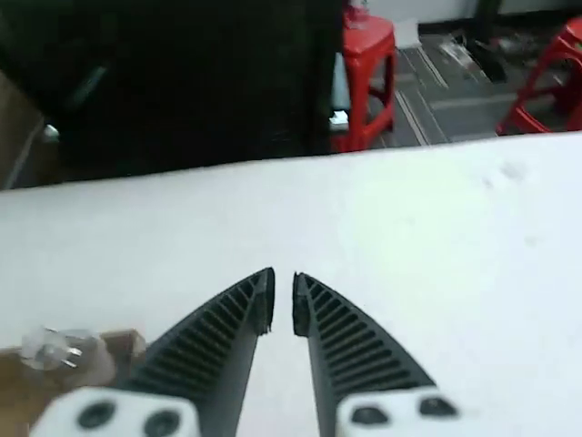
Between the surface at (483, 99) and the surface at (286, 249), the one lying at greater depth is the surface at (483, 99).
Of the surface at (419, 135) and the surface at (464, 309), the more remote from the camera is the surface at (419, 135).
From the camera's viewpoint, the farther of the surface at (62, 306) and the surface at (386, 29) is the surface at (386, 29).
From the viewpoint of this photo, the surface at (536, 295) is 34.5 cm away.
